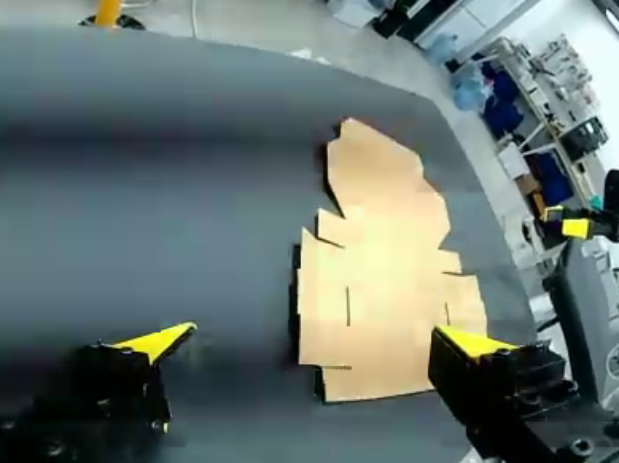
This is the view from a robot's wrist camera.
What depth would a depth sensor at the camera report for the point at [306, 91]?
~0.483 m
With the point at [575, 249] as zero, what's the depth of the point at [309, 48]?
~0.762 m
How far is the point at [438, 172] from the point at [309, 48]?
~1.840 m
